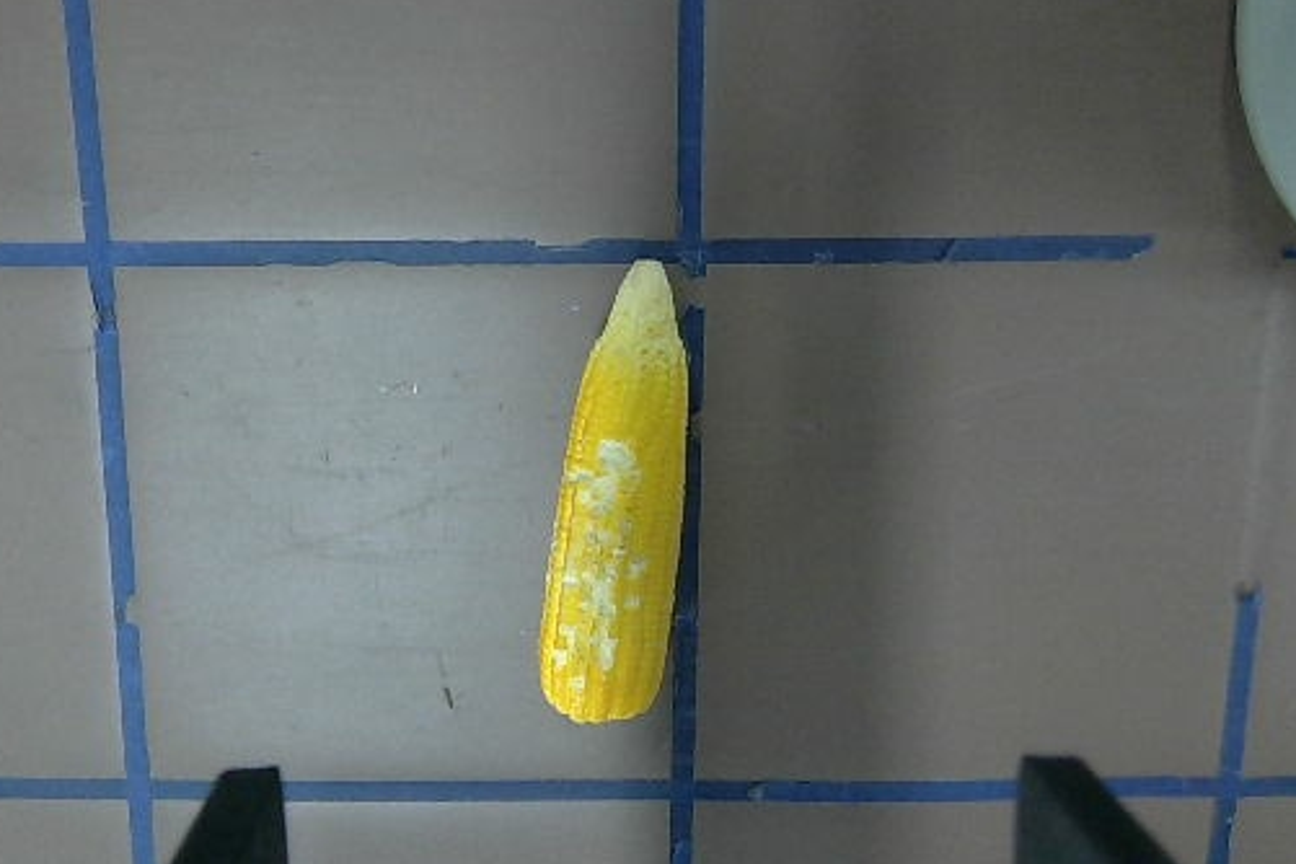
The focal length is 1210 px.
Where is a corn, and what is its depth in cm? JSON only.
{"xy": [611, 570], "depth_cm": 44.4}
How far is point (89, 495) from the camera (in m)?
0.496
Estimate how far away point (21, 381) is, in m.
0.486
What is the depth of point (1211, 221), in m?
0.466
